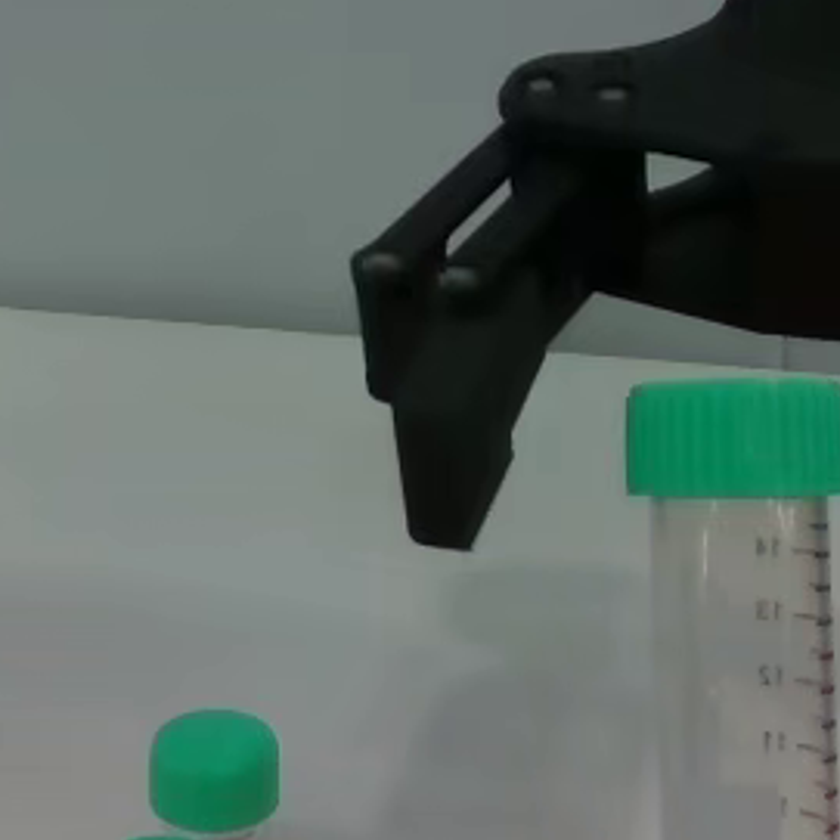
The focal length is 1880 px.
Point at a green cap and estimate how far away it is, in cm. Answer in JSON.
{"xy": [215, 760], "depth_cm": 29.7}
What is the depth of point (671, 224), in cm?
28.9
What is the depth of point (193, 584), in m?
0.612
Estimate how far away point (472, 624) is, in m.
0.589
